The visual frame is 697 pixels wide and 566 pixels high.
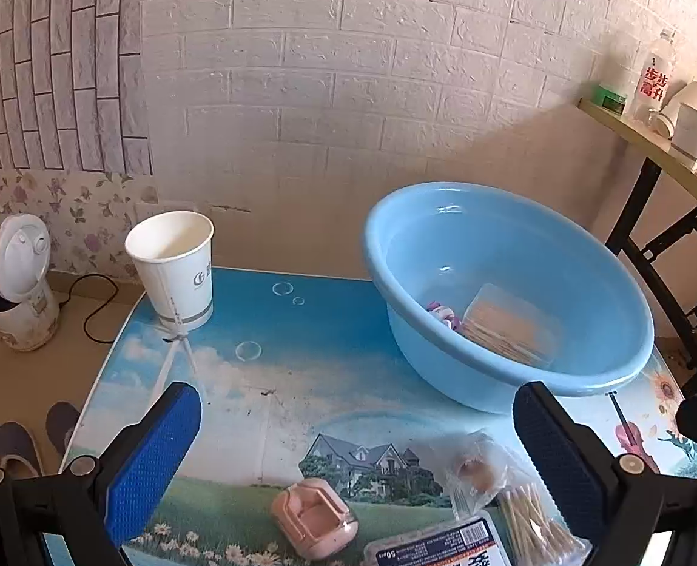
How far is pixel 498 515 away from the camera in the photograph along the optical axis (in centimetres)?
19.0

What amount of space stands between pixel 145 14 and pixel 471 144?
70.7cm

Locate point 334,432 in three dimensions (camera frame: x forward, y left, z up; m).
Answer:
(0.250, 0.010, -0.106)

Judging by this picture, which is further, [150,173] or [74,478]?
[150,173]

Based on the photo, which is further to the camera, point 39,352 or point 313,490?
point 39,352

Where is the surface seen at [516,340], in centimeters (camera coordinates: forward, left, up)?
(31.0, -15.1, -5.2)

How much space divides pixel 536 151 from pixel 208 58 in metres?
0.68

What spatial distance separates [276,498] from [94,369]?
898 millimetres

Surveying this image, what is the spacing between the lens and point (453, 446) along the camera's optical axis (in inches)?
9.67

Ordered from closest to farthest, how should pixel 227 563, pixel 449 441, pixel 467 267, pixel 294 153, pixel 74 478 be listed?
pixel 74 478
pixel 227 563
pixel 449 441
pixel 467 267
pixel 294 153

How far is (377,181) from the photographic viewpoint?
2.444 ft

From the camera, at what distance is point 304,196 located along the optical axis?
2.544ft

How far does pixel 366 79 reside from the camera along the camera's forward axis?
1.992 ft

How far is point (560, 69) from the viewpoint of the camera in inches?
21.64

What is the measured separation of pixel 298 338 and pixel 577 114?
70.7 centimetres

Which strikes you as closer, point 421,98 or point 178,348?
point 178,348

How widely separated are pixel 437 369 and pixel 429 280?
0.416 ft

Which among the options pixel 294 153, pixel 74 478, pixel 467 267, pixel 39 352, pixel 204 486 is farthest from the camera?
pixel 39 352

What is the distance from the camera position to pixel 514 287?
1.220ft

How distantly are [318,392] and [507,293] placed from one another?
0.731 feet

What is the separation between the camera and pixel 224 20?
53.0 centimetres

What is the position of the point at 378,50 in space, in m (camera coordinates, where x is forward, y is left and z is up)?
(0.570, -0.051, 0.412)

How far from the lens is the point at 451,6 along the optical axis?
0.50 metres
